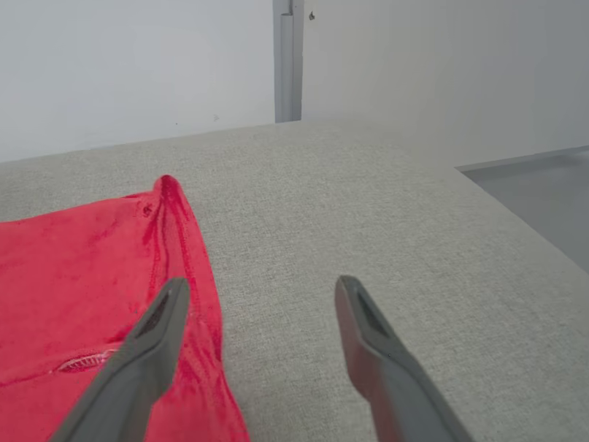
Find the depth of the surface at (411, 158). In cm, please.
35.9

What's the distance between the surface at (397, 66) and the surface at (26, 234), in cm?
65.9

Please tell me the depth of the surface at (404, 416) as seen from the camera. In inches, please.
2.7

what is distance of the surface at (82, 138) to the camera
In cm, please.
55.0

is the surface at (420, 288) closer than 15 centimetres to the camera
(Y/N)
N

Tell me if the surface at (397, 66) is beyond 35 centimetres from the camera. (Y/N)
Y

